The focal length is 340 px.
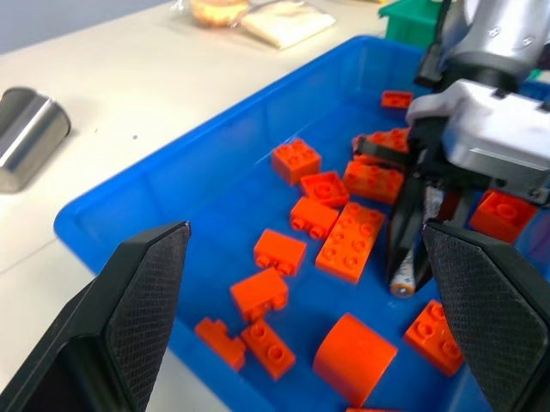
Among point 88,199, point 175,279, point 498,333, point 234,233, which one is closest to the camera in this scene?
point 498,333

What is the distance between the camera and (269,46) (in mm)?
494

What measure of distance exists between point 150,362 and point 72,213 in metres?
0.148

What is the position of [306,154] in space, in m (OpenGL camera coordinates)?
(0.027, 0.045, -0.277)

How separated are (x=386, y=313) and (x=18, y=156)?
1.010 ft

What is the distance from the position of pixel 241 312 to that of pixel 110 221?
0.098 meters

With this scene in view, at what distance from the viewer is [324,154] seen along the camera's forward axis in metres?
0.309

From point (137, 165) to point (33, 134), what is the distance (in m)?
0.149

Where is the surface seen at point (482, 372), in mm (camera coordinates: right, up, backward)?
(45, -36, -72)

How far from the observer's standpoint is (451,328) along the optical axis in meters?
0.086

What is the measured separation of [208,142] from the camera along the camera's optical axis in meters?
0.245

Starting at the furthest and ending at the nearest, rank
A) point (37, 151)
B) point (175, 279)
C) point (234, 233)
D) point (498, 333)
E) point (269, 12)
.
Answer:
1. point (269, 12)
2. point (37, 151)
3. point (234, 233)
4. point (175, 279)
5. point (498, 333)

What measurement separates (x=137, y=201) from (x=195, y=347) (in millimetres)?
116

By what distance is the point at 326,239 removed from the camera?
0.239 m

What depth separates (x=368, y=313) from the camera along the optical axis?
0.203 meters

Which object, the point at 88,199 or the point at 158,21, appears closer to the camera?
the point at 88,199

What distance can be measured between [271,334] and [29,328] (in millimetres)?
149

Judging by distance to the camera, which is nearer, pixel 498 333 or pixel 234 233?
pixel 498 333

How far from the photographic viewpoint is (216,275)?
22.3 cm

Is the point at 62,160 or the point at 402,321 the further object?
the point at 62,160

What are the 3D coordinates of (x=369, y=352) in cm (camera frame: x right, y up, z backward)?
(4.6, -6.9, -16.1)

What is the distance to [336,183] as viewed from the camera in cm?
26.9

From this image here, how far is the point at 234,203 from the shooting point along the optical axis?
0.880ft
